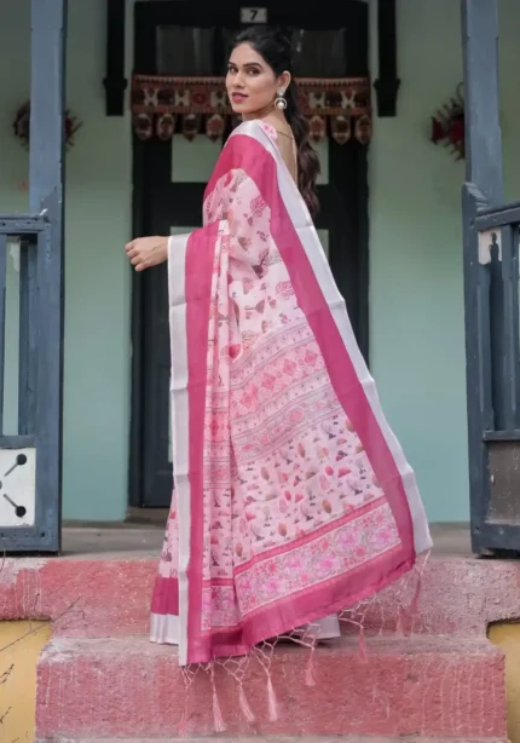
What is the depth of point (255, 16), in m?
6.316
